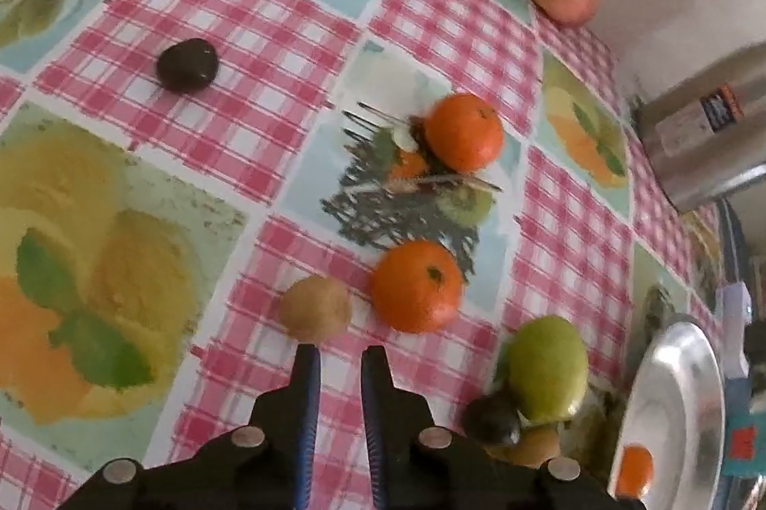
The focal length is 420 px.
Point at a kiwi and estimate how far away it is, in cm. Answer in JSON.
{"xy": [314, 306], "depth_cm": 14.5}
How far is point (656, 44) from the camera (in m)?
0.337
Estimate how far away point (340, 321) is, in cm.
14.9
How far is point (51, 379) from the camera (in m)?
0.117
